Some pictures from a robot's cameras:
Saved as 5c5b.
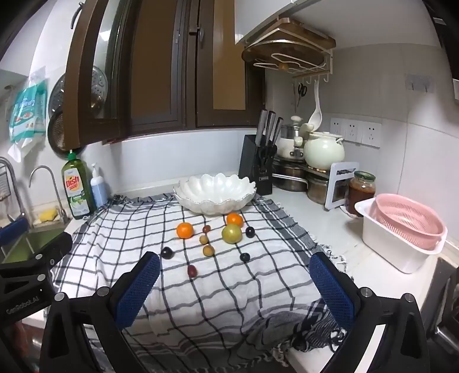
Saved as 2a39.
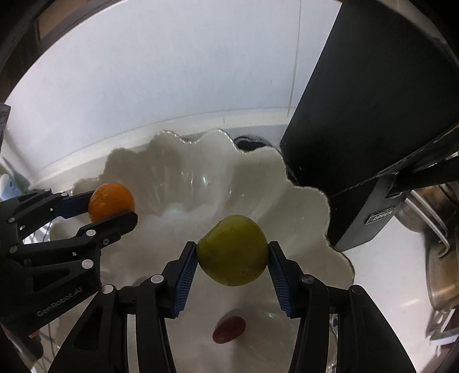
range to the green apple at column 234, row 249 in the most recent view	10 cm
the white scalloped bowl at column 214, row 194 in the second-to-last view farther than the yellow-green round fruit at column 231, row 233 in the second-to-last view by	30 cm
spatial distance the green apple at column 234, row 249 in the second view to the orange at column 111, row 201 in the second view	10 cm
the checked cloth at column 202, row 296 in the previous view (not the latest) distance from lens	27 cm
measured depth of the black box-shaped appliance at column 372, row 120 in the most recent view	7 cm
